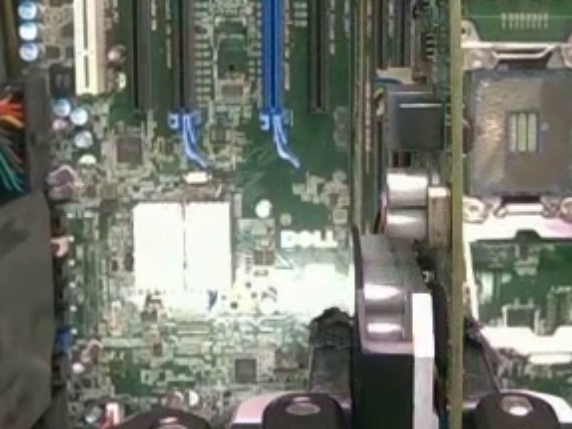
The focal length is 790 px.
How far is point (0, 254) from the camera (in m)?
0.291
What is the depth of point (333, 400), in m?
0.112
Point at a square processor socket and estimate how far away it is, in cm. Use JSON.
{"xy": [523, 112], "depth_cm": 36.4}
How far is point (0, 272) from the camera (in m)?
0.290
